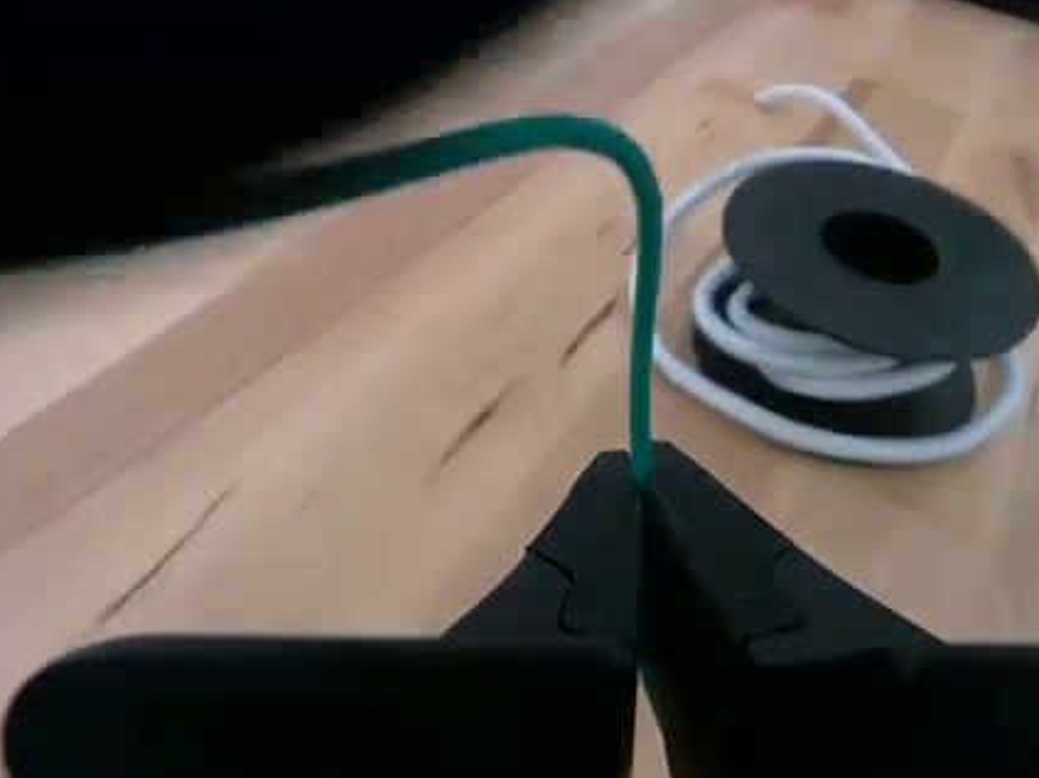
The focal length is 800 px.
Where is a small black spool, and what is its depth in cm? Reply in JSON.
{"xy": [883, 266], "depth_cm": 17.5}
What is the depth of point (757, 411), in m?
0.17
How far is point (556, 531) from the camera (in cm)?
7.8
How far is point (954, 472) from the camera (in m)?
0.17
